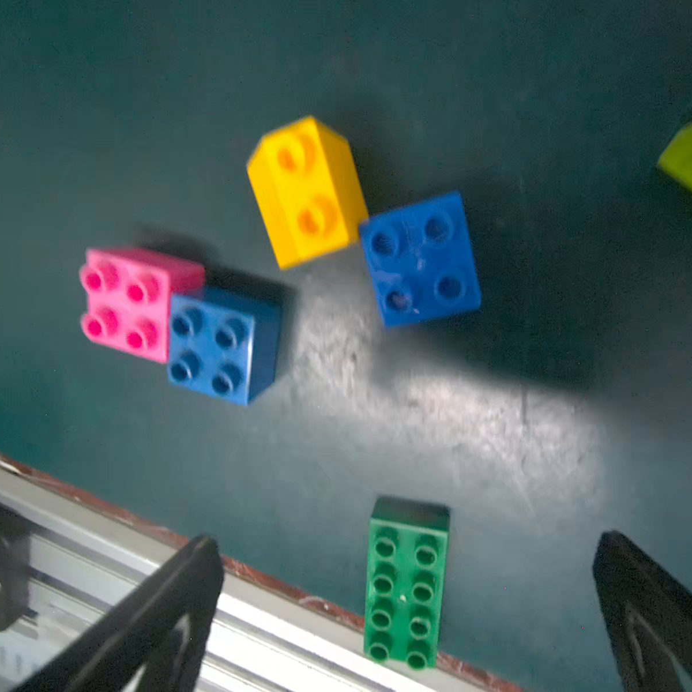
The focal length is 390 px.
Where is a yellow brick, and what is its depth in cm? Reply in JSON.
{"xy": [304, 191], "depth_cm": 11.0}
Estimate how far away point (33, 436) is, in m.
0.187
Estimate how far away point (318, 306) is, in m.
0.148
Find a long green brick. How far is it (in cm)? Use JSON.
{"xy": [406, 580], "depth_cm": 15.9}
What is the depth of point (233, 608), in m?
0.189
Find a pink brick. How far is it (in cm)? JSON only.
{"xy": [124, 303], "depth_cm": 13.8}
